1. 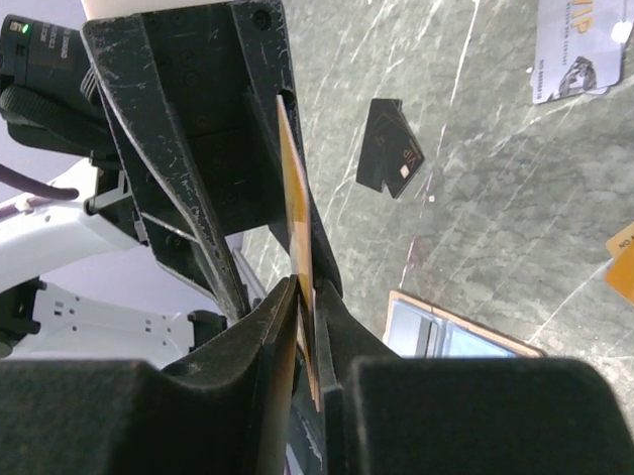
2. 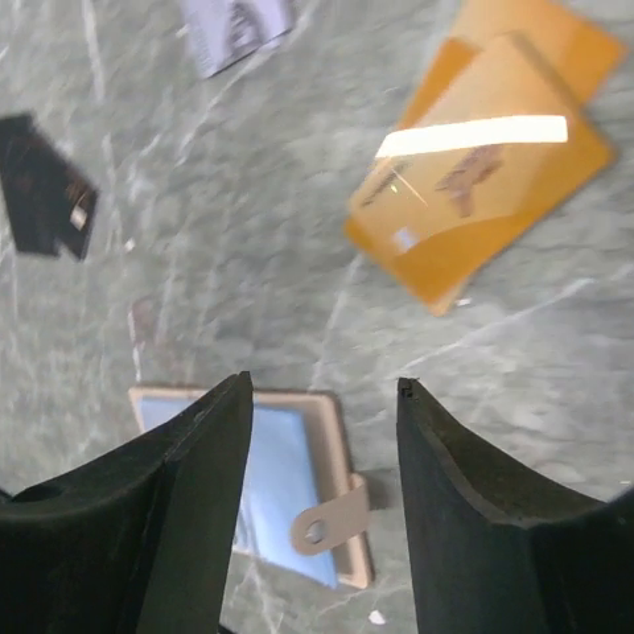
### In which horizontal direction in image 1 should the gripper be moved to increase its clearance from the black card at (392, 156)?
left

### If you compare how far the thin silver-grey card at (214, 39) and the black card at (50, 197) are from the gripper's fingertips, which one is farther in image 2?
black card

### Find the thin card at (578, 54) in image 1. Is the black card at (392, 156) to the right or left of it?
left

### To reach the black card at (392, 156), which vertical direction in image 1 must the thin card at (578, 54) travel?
down

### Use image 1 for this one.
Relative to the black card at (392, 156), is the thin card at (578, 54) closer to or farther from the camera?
closer

